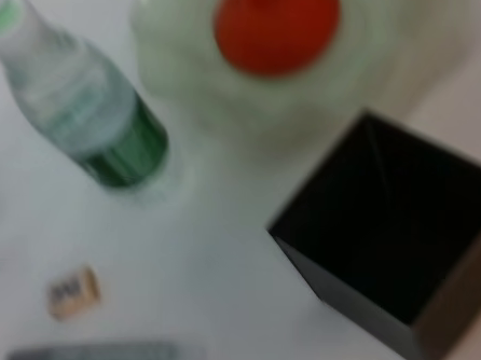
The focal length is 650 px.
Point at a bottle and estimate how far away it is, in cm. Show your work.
Pixel: (69, 91)
Opposite edges: (37, 129), (103, 55)
Span in the image = √((103 − 37)² + (129 − 55)²) = 99 px
Actual span ≈ 5.5 cm
Depth = focal length × actual span / span in the image = 650 × 5.5 / 99 = 36.1 cm
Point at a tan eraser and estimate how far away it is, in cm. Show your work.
Pixel: (74, 292)
Opposite edges: (49, 306), (96, 282)
Span in the image = √((96 − 49)² + (306 − 282)²) = 53 px
Actual span ≈ 3.5 cm
Depth = focal length × actual span / span in the image = 650 × 3.5 / 53 = 42.9 cm
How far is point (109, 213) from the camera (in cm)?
44.3
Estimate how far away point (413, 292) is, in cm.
34.5
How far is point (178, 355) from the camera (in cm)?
38.0
